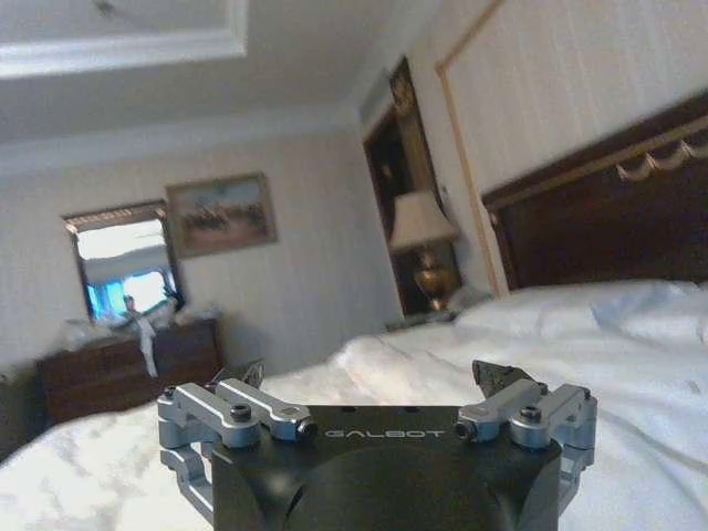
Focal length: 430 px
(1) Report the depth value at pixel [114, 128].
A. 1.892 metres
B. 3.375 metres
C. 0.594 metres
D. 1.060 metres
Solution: B
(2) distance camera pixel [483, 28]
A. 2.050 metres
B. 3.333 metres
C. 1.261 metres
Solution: A
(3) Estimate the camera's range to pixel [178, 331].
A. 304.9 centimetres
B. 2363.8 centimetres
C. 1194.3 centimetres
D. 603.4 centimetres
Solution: A
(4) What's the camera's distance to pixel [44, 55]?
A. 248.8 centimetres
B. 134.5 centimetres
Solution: A
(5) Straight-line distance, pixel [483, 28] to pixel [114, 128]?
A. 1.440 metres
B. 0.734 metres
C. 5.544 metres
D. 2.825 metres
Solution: D
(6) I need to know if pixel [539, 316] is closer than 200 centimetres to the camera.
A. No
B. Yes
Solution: B
